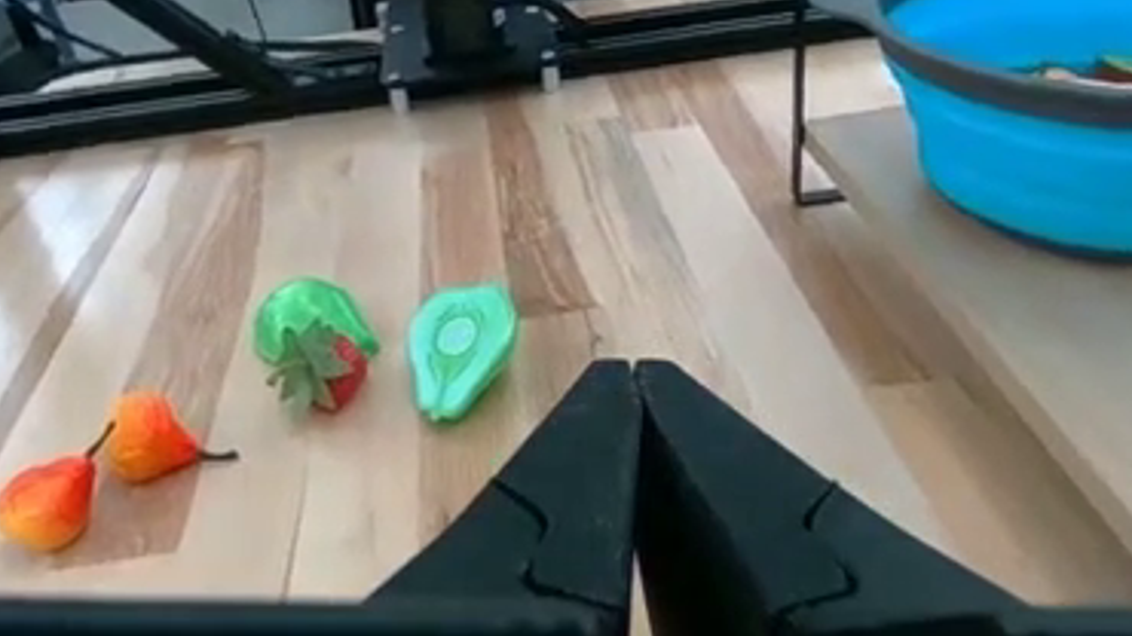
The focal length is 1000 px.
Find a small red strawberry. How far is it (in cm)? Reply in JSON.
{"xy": [325, 368], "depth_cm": 40.6}
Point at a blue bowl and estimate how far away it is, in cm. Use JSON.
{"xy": [1127, 175], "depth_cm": 33.0}
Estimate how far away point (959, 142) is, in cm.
37.3
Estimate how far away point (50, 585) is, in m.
0.349
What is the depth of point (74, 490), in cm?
36.3
